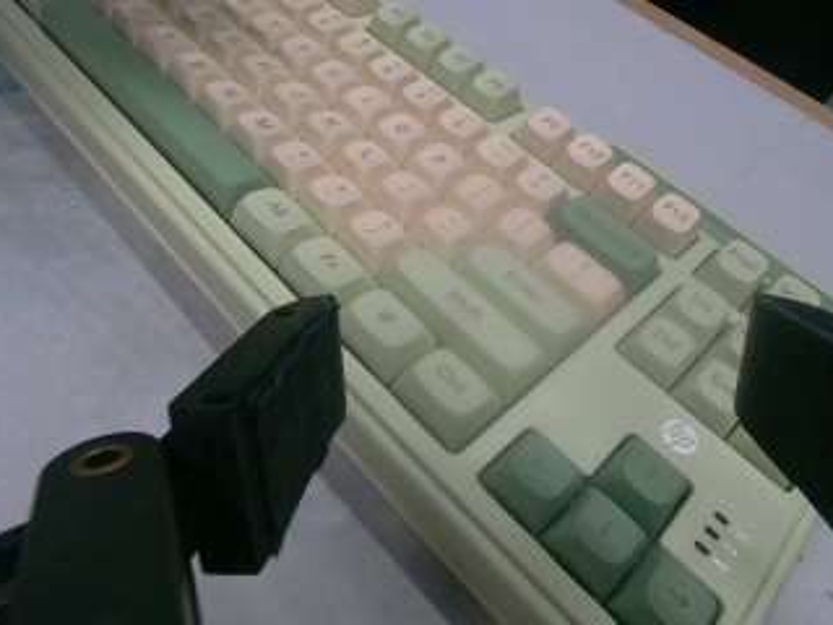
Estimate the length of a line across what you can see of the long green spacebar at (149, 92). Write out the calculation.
Real size ≈ 1.7 cm
Endpoints: (127, 115), (164, 78)
Apparent size = √((164 - 127)² + (115 - 78)²) = 52 px
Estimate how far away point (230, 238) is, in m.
0.156
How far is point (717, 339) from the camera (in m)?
0.169
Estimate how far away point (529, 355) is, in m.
0.146
